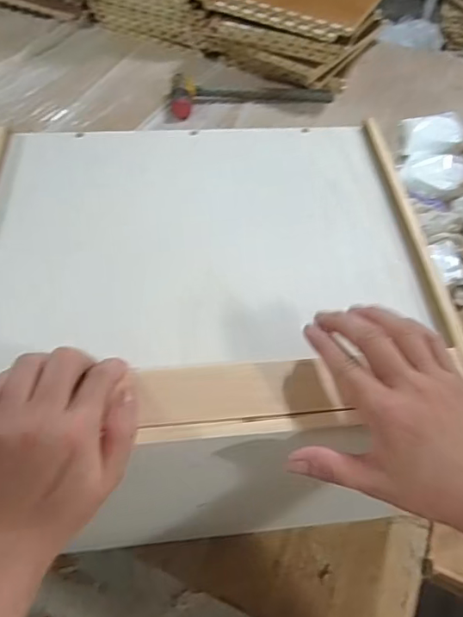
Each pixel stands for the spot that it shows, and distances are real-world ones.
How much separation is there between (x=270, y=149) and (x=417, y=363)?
29.2 cm

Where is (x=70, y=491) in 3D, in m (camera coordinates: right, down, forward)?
(-0.092, 0.105, 0.306)

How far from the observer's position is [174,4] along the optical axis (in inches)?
41.56

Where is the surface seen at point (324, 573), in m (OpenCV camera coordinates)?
(0.097, 0.272, 0.539)

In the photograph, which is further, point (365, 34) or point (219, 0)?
point (365, 34)

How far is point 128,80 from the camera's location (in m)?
1.033

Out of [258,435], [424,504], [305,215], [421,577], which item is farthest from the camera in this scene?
[421,577]

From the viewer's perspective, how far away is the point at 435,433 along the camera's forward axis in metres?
0.296

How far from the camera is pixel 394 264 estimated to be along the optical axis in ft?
1.430

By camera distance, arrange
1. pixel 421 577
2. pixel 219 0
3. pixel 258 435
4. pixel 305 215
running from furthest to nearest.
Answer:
pixel 219 0 > pixel 421 577 > pixel 305 215 > pixel 258 435

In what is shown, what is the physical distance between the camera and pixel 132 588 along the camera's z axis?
124.7cm

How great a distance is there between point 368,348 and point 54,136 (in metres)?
0.391

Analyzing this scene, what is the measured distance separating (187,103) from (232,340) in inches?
28.23

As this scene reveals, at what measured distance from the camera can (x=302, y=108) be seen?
3.411 feet

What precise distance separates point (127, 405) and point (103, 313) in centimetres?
10.3

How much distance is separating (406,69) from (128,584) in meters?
1.324

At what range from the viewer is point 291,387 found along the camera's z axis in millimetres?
354

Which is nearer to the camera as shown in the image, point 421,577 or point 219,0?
point 421,577

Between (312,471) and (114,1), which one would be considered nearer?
(312,471)

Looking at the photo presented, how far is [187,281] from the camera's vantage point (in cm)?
42.5

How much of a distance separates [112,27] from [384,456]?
1.169 meters

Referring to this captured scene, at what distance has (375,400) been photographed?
0.305 meters

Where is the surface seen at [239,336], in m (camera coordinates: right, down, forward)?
(0.007, 0.021, 0.395)
